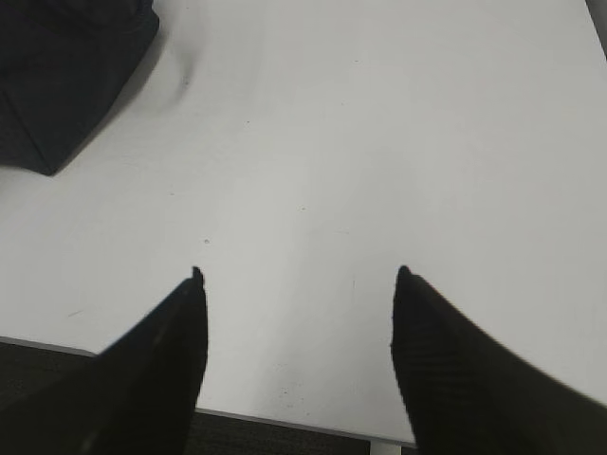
Relative to where the gripper currently aims, the bag at pixel (70, 52) lies 183 millimetres to the left and 32 millimetres up.
Relative to the camera, the bag at pixel (70, 52) sits at a depth of 384 millimetres.
